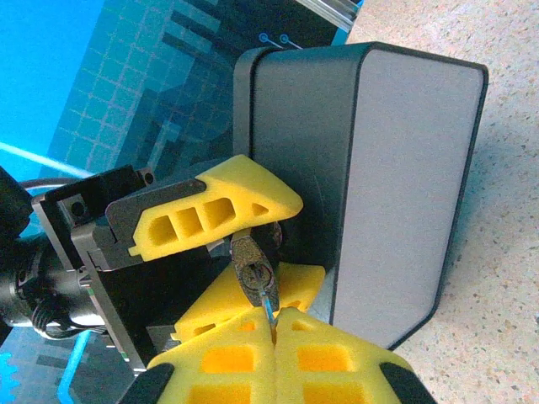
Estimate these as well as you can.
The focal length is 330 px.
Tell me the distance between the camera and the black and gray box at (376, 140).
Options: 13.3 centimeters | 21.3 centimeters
13.3 centimeters

